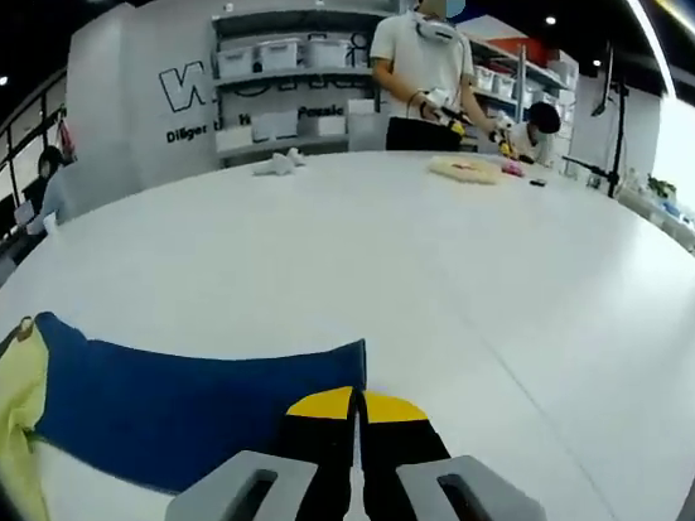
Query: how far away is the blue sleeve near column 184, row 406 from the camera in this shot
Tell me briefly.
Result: About 14.5 cm.
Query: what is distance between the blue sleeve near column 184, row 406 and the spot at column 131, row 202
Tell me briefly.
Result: About 84.1 cm.
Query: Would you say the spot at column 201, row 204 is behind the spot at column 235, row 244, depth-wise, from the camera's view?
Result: yes
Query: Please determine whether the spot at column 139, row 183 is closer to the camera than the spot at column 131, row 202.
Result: no
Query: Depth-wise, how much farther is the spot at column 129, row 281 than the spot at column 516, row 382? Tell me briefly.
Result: 12.1 cm farther.
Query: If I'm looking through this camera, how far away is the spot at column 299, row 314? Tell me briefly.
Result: The depth is 23.5 cm.
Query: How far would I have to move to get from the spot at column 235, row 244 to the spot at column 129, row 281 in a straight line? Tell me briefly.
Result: About 17.2 cm, straight-line.
